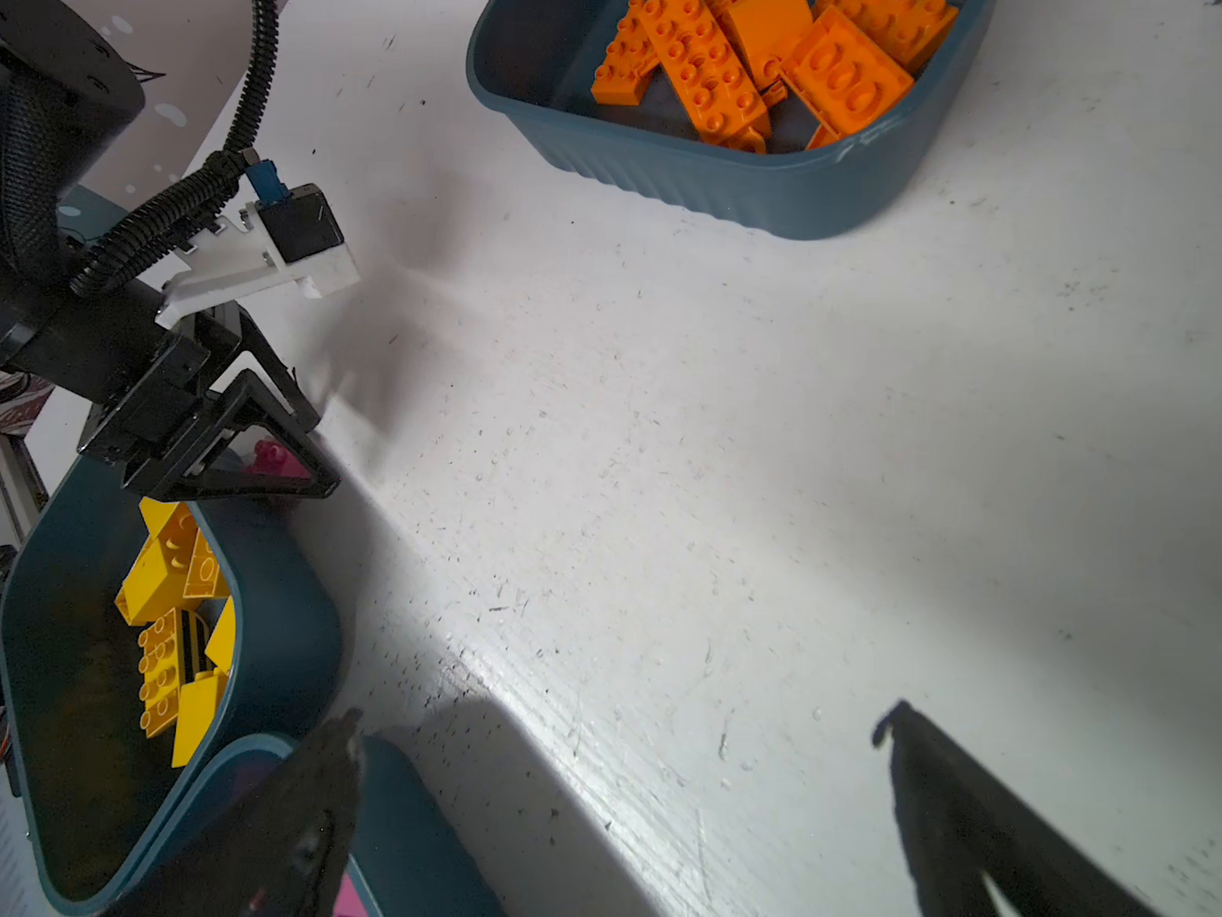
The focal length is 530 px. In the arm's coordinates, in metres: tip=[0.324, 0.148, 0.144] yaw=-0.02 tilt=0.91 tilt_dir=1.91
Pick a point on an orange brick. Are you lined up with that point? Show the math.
Orange brick: at (847, 80)
Spot straight below the gripper: (761, 689)
Gap right in the image ≈ 0.064 m
Gap up in the image ≈ 0.226 m
Image right, in the arm's axes = (cos(yaw), sin(yaw)) = (cos(-0.02), sin(-0.02)) = (1.000, -0.020)
Image up, in the arm's axes = (-sin(yaw), cos(yaw)) = (0.020, 1.000)
Move = gap right × image right + gap up × image up = 0.064 × (1.000, -0.020) + 0.226 × (0.020, 1.000) = (0.069, 0.225) m
Target = tip + move = (0.324, 0.148) + (0.069, 0.225) = (0.393, 0.373) m
Length of the move = √(0.069² + 0.225²) = 0.235 m
Lined up (within 0.02 m)? 0.235 ≥ 0.02, so no
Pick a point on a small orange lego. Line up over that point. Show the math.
Small orange lego: at (769, 15)
Spot straight below the gripper: (761, 689)
Gap right in the image ≈ 0.037 m
Gap up in the image ≈ 0.281 m
Image right, in the arm's axes = (cos(yaw), sin(yaw)) = (cos(-0.02), sin(-0.02)) = (1.000, -0.020)
Image up, in the arm's axes = (-sin(yaw), cos(yaw)) = (0.020, 1.000)
Move = gap right × image right + gap up × image up = 0.037 × (1.000, -0.020) + 0.281 × (0.020, 1.000) = (0.043, 0.280) m
Target = tip + move = (0.324, 0.148) + (0.043, 0.280) = (0.367, 0.428) m
Length of the move = √(0.043² + 0.280²) = 0.283 m
Lined up before moving (within 0.02 m)? 0.283 ≥ 0.02, so no
